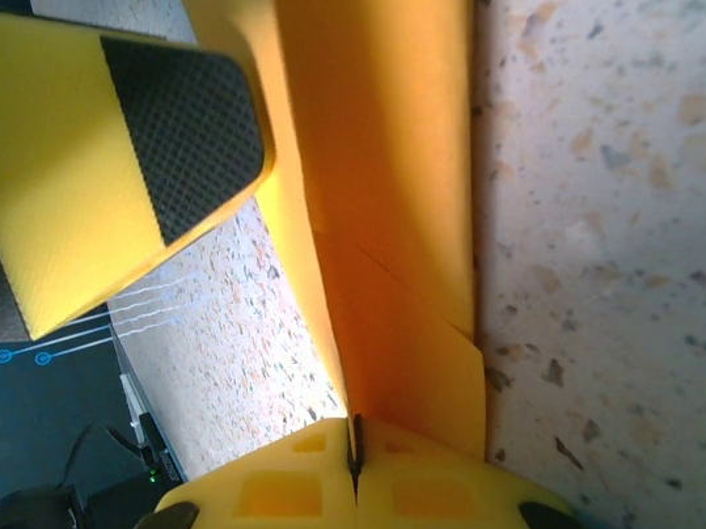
**Question:** At what distance from the camera does point [156, 483] appear? Answer in centimetres. Return JSON.
**Answer:** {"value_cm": 42.6}

**Question:** Out of point [312, 345] and point [274, 469], which is closer in? Return JSON.
**Answer:** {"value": "point [274, 469]"}

**Question:** Which sits further from the lens, point [346, 13] or point [84, 12]? Return JSON.
**Answer:** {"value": "point [84, 12]"}

**Question:** Camera-to-point [148, 164] range? Answer in centimetres. Return JSON.
**Answer:** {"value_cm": 7.0}

**Question:** depth of point [449, 307]
Answer in centimetres. Return JSON.
**Answer:** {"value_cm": 6.8}

**Question:** What is the Euclidean distance between point [274, 469] and point [346, 13]? Answer in centimetres. Return JSON.
**Answer:** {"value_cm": 6.1}

**Question:** Any idea how far point [148, 164] is from point [156, 483]? Answer in centimetres. Return JSON.
**Answer:** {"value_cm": 42.9}

**Question:** Tell me the distance between point [449, 307] and point [312, 345]. Answer in centimetres. Return JSON.
**Answer:** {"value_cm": 5.6}

